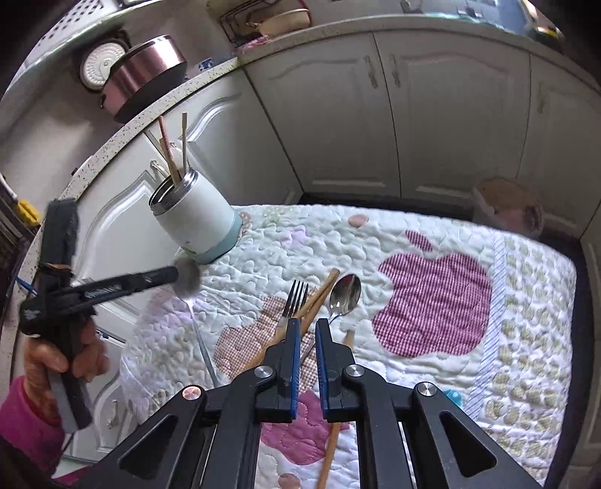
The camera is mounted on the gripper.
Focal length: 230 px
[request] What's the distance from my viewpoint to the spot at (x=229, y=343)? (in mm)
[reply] Somewhere near 248 millimetres.
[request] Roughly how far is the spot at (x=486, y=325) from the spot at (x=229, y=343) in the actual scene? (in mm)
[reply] Around 273 millimetres.
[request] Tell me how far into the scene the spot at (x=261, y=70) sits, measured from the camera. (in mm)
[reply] The depth is 568 millimetres.
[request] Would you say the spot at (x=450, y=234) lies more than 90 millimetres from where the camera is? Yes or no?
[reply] Yes
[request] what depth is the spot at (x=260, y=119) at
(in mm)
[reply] Approximately 726 millimetres.
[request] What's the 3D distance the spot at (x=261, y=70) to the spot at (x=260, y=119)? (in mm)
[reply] Estimated: 196 millimetres.
